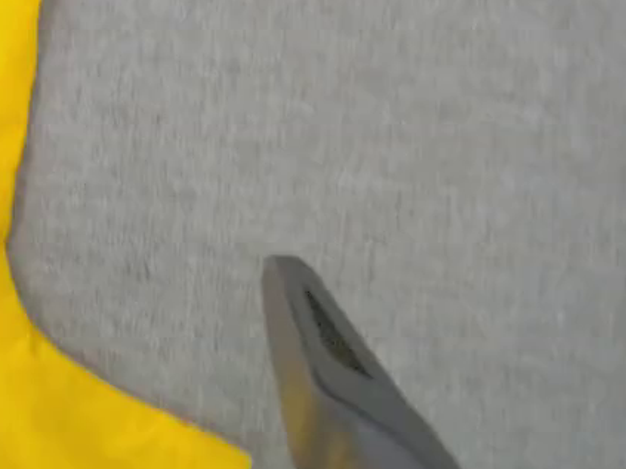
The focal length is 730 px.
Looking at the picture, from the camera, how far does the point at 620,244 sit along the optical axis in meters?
0.203

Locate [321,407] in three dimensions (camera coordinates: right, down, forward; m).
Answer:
(0.001, 0.019, 0.087)

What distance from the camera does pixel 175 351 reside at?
175 millimetres

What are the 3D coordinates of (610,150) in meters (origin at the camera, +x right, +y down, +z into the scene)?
(0.073, -0.022, 0.207)

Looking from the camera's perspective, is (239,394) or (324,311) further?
(239,394)

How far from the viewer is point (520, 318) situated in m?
0.195

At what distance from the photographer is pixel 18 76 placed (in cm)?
17.4

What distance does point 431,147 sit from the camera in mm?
196

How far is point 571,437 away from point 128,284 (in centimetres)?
10.9

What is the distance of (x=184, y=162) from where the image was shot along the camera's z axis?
0.181 metres

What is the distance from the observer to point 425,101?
7.80 inches

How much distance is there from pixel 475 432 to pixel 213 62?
0.356 feet

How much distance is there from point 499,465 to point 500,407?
1.3 cm

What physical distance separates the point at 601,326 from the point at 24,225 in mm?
141

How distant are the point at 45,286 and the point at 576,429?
0.423 ft

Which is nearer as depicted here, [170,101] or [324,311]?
[324,311]

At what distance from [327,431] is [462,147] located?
0.125 m

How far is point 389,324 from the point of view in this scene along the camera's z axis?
7.35 inches

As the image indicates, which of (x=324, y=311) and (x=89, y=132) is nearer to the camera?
(x=324, y=311)

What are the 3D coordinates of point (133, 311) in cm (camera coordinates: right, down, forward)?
(-4.3, 1.9, 17.4)

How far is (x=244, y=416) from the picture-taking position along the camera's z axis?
177 mm
